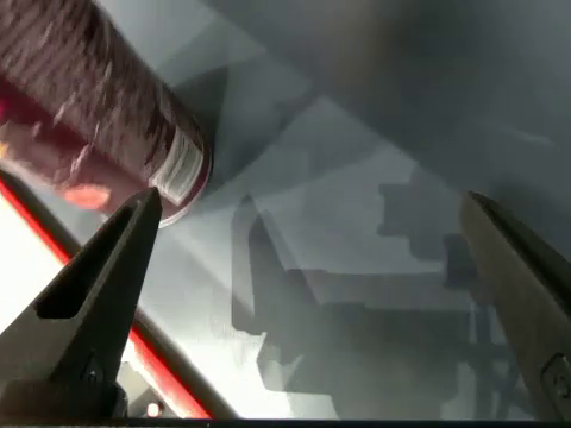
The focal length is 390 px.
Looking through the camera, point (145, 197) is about 11.3 cm away.
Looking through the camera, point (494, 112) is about 19.6 cm away.
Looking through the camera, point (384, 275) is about 18.1 cm away.
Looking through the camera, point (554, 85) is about 19.8 cm away.
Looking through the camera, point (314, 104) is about 20.8 cm away.
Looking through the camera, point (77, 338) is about 7.2 cm away.
